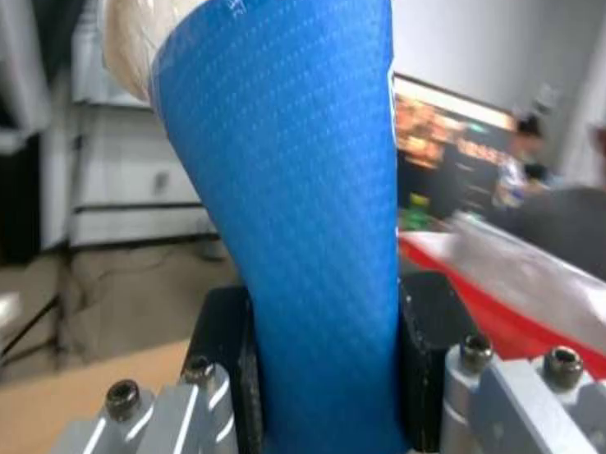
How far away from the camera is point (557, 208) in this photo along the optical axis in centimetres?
96.7

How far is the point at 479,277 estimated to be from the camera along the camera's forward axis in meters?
0.37

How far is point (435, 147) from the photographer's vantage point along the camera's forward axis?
4.730 feet

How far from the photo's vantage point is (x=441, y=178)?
1.46 metres

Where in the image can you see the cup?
(303,228)

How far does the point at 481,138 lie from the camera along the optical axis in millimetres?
1465
